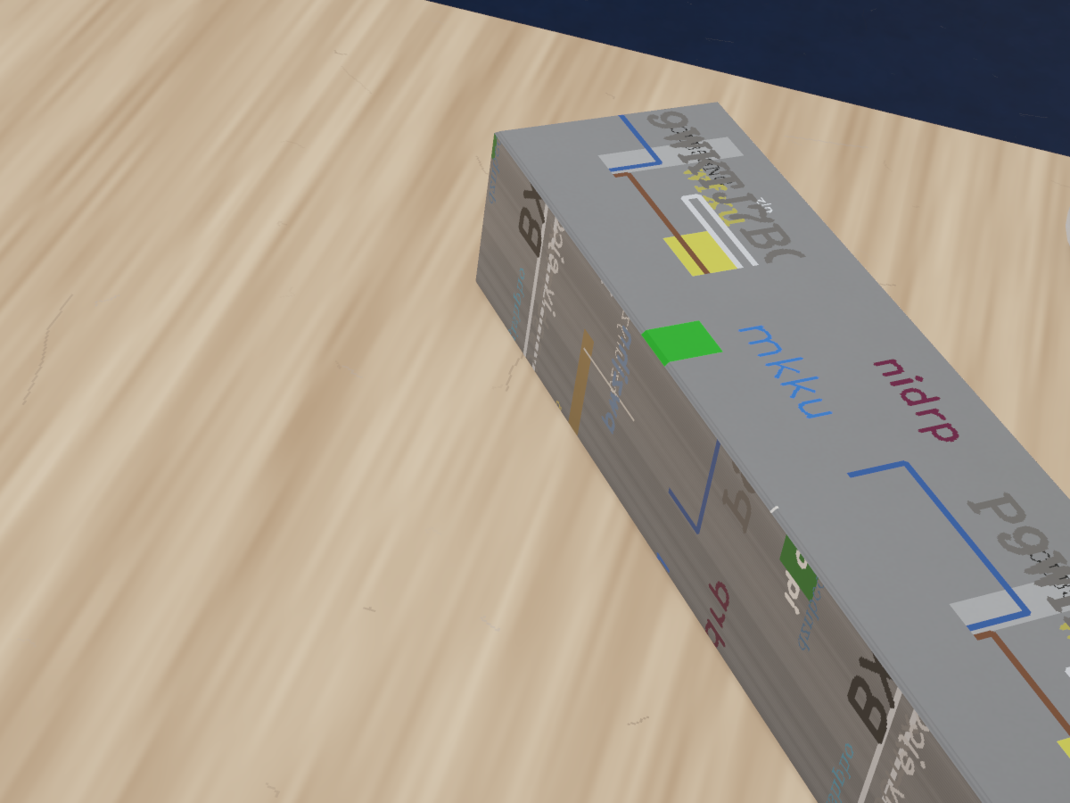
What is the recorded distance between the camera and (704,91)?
0.476m

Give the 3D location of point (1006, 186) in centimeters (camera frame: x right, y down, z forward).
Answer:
(10.7, -4.9, 45.9)

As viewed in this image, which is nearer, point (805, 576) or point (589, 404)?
point (805, 576)

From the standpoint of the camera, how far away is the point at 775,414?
327 millimetres

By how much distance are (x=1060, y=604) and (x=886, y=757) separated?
0.036m

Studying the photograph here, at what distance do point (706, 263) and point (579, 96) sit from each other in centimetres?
12.1

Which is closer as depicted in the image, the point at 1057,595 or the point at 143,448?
the point at 1057,595

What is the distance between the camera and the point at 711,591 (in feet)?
1.092

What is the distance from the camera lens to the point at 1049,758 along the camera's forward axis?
0.907ft

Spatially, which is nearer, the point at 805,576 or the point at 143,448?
the point at 805,576

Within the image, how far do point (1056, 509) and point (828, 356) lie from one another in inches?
1.85

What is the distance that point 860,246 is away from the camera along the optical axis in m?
0.433

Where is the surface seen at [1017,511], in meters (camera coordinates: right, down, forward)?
(0.076, 0.017, 0.316)

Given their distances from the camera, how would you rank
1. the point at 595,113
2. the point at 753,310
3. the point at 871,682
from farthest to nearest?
the point at 595,113
the point at 753,310
the point at 871,682

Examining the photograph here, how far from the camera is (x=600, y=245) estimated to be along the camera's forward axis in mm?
357

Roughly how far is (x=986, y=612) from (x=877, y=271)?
142 millimetres

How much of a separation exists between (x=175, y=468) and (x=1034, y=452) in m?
0.162

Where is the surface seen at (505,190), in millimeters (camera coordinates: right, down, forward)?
(-6, -40, 383)

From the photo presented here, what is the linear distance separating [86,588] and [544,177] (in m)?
0.112

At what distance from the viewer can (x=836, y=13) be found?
2096 mm

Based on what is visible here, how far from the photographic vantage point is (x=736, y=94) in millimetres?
477

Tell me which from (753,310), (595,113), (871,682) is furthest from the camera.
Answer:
(595,113)

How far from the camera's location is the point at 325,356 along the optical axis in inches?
15.07
